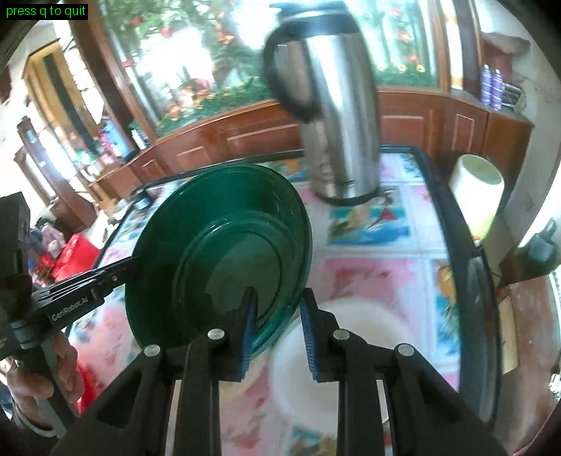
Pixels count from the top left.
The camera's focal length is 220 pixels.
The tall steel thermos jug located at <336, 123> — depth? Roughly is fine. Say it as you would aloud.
Two hundred forty millimetres.
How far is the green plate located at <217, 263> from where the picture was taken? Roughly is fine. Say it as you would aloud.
Two hundred seven millimetres.
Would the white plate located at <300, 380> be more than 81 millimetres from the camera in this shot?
Yes.
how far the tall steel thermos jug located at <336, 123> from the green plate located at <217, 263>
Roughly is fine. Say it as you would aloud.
Two hundred nineteen millimetres.
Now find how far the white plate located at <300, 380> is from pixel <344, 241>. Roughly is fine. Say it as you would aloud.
One hundred ninety-six millimetres.
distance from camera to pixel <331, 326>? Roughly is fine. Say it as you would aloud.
Eighty-five millimetres.
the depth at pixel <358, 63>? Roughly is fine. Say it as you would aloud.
One hundred seventy-seven millimetres.
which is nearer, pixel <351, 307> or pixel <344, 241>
Pixel <351, 307>.
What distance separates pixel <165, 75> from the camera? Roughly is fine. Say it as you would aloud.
Eight hundred ninety-seven millimetres.
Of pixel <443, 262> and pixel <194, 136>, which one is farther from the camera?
Pixel <194, 136>.
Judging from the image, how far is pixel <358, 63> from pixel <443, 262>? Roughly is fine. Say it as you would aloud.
Two hundred seventy-three millimetres.
